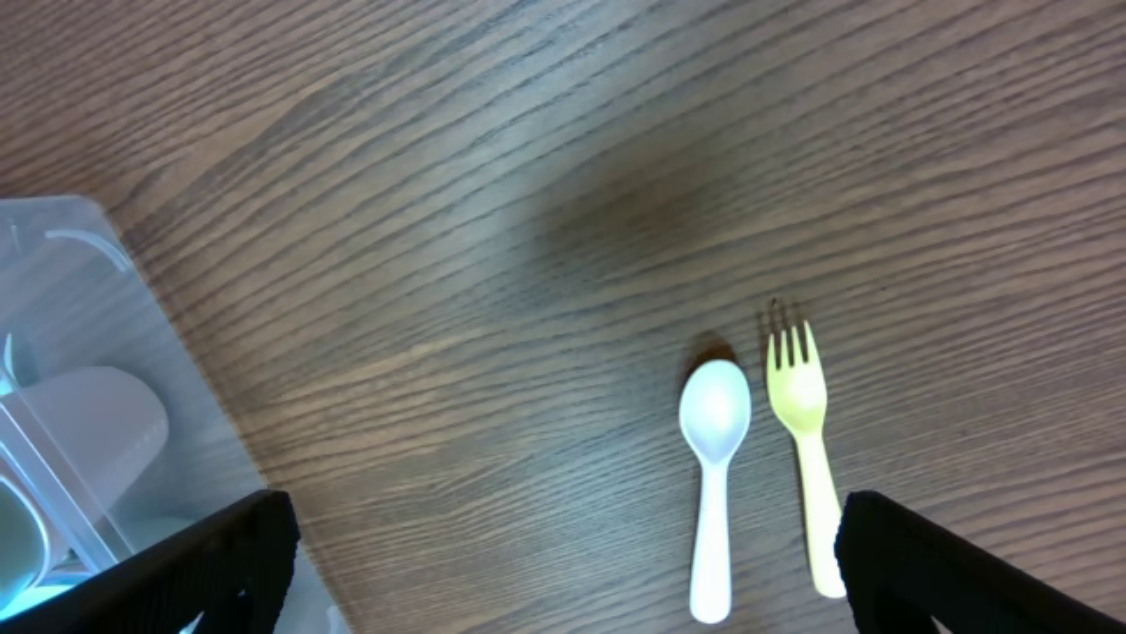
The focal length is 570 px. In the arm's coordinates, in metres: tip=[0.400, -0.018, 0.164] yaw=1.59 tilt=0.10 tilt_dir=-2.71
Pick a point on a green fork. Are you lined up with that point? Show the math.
Green fork: at (796, 379)
Going straight down, the gripper lands at: (575, 266)
Offset right in the picture ≈ 0.101 m
Offset up in the picture ≈ -0.049 m
Picture right, in the arm's axes = (cos(yaw), sin(yaw)) = (cos(1.59), sin(1.59)) = (-0.019, 1.000)
Picture up, in the arm's axes = (-sin(yaw), cos(yaw)) = (-1.000, -0.019)
Move = offset right × picture right + offset up × picture up = 0.101 × (-0.019, 1.000) + (-0.049) × (-1.000, -0.019) = (0.047, 0.102) m
Target = tip + move = (0.400, -0.018) + (0.047, 0.102) = (0.447, 0.084) m
Length of the move = √(0.047² + 0.102²) = 0.112 m
Lined up (within 0.02 m)? 0.112 ≥ 0.02, so no
